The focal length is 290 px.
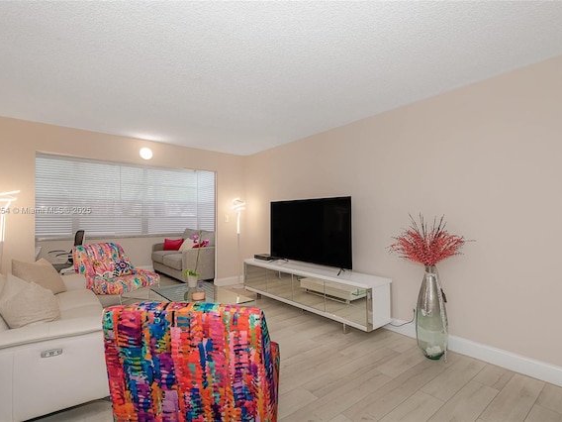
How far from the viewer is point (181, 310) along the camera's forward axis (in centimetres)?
117

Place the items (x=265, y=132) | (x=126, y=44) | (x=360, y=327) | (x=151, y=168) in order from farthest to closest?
1. (x=151, y=168)
2. (x=265, y=132)
3. (x=360, y=327)
4. (x=126, y=44)

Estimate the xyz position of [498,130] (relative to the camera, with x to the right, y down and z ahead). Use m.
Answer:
(1.86, -0.69, 2.52)

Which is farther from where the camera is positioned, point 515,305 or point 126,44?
point 515,305

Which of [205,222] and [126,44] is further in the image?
[205,222]

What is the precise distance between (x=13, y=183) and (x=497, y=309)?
527cm

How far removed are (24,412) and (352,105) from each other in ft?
11.6

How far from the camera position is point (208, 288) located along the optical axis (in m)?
3.52

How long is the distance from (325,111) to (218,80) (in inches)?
50.9

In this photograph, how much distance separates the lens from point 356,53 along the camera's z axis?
2.18 m

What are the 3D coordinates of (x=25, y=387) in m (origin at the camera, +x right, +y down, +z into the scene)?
(-1.44, 0.99, 1.65)

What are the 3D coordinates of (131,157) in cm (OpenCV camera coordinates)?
(-222, -80, 435)

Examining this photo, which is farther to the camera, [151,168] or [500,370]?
[151,168]

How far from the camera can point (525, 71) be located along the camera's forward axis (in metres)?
2.38

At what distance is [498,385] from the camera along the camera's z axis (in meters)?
2.19

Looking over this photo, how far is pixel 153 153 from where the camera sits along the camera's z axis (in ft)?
15.0

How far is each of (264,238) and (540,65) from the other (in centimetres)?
401

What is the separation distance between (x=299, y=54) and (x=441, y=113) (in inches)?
63.3

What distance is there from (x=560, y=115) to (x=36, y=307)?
400 cm

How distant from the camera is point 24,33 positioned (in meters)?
1.93

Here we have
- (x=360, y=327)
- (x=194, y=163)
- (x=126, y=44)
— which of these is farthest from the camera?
(x=194, y=163)

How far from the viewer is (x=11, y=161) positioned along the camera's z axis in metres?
3.50

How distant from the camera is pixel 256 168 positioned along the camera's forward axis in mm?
5359
